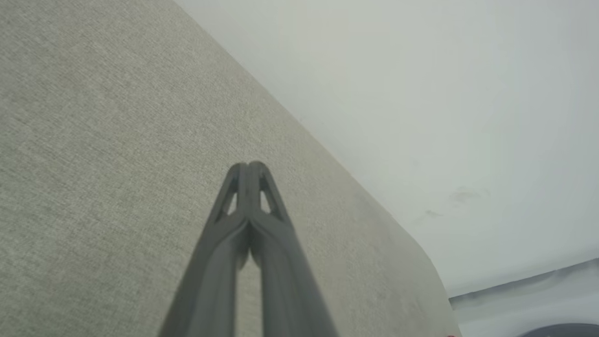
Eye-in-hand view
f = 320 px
For the point at (x=280, y=130) and the point at (x=186, y=245), how much farther from the camera is the first (cm)?
=> 20.0 cm
From where the camera sits, does the point at (x=66, y=157) lie nearer than the point at (x=253, y=330)?
=> Yes
How far off is the point at (x=41, y=32) from whoever took this picture (cm)?
=> 18.5 cm
